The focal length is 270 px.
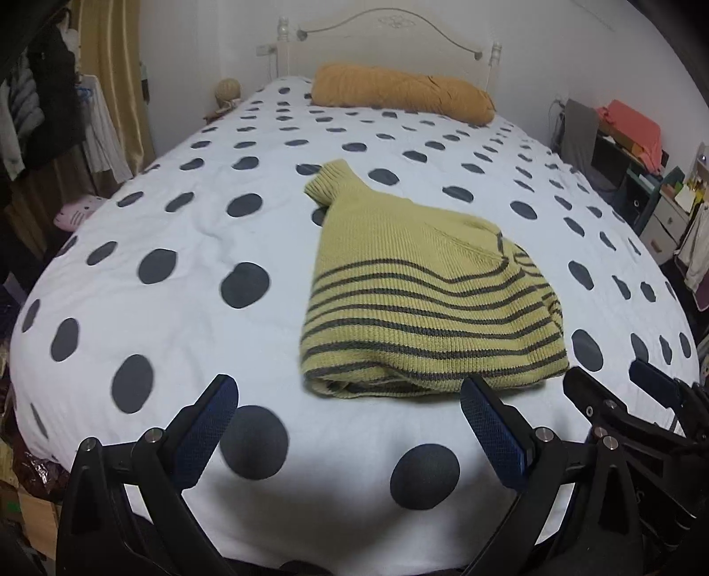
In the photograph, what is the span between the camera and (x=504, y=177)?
54.1 centimetres

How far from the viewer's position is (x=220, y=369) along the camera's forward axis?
0.719 feet

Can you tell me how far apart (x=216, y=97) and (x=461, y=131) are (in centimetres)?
163.2

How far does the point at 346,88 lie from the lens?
2.981 feet

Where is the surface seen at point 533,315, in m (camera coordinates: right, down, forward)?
(0.158, 0.015, 0.199)

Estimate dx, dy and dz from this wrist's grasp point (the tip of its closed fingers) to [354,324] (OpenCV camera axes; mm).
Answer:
(3, -17, 55)

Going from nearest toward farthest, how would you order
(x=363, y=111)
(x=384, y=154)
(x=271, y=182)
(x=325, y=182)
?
(x=325, y=182), (x=271, y=182), (x=384, y=154), (x=363, y=111)

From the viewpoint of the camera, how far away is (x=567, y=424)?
7.47 inches

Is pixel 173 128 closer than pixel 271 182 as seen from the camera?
No

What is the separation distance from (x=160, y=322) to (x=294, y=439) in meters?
0.187

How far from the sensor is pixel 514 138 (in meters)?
0.893

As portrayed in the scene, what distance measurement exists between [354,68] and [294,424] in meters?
1.357

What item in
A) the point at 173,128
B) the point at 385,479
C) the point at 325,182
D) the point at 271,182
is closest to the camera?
the point at 385,479

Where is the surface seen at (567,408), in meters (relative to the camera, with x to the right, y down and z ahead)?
(0.225, 0.114, 0.201)

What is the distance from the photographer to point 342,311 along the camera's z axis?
0.195 meters

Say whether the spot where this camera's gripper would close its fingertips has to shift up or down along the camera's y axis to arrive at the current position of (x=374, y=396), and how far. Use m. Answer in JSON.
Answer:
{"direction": "down", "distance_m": 0.047}

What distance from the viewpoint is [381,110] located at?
0.912 metres

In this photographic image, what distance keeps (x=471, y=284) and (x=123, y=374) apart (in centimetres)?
35.0

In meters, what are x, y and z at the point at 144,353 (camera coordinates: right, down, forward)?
(-0.209, 0.056, 0.217)

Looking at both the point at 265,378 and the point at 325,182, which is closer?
the point at 265,378

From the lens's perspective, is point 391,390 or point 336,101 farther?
point 336,101

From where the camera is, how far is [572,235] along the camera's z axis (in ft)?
1.329

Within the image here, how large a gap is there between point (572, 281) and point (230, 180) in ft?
1.992

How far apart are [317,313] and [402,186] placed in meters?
0.337

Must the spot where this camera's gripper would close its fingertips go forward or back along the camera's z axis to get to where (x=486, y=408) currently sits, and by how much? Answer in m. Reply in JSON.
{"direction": "back", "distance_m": 0.045}

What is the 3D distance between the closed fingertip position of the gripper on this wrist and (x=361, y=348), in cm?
5.2

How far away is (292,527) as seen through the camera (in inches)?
5.68
